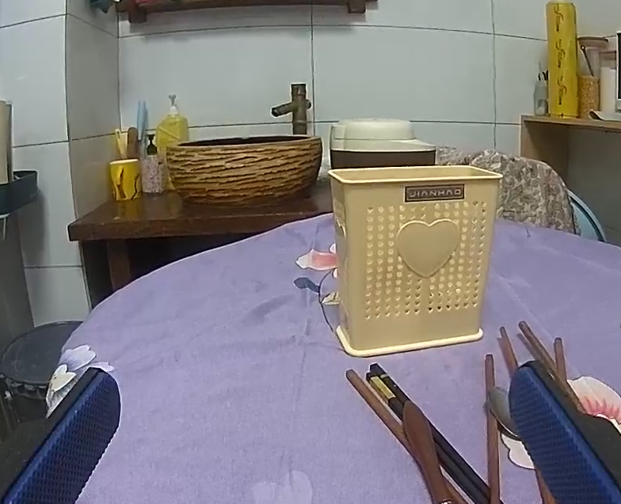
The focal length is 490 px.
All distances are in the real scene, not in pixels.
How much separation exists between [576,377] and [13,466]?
0.400 metres

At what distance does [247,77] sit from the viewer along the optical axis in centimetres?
136.3

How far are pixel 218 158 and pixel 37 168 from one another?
44.0 cm

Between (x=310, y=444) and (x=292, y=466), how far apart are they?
0.025 m

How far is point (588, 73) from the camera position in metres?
1.214

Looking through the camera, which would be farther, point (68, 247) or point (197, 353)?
point (68, 247)

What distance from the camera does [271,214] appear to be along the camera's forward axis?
100.0cm

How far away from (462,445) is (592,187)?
138.2 centimetres

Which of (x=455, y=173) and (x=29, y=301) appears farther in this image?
(x=29, y=301)

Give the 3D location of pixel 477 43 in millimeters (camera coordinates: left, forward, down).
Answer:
(-533, 1386, -663)

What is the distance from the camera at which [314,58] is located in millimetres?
1366

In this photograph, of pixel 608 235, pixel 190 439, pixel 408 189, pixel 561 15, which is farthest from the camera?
pixel 608 235

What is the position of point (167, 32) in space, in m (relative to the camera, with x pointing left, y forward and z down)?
(0.429, 1.302, -0.653)

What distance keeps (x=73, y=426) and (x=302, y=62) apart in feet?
4.636

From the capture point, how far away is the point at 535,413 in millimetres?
94

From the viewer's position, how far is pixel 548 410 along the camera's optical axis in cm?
8.8

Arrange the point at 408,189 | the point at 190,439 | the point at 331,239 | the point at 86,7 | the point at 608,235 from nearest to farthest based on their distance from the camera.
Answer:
the point at 190,439 → the point at 408,189 → the point at 331,239 → the point at 86,7 → the point at 608,235

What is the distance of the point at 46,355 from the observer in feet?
2.994

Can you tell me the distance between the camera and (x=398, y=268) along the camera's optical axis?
39.5cm

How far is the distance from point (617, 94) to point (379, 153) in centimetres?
74.0

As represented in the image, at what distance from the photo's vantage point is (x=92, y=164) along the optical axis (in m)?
1.133

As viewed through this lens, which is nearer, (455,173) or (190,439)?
(190,439)

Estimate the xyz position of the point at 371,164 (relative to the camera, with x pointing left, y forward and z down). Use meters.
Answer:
(-0.125, 0.977, -0.177)
